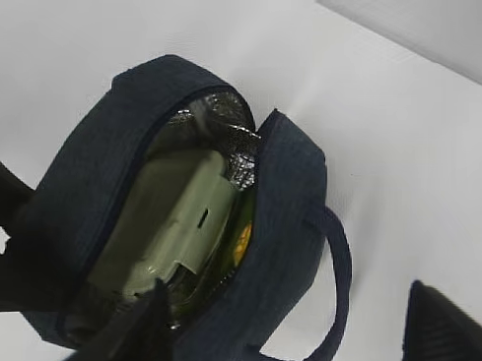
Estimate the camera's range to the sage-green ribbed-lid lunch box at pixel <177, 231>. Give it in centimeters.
37.1 cm.
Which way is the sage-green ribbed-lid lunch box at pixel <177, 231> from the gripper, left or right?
Left.
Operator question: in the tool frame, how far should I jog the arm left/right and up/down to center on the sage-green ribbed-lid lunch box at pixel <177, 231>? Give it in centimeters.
8.0 cm to the left and 9.0 cm down.
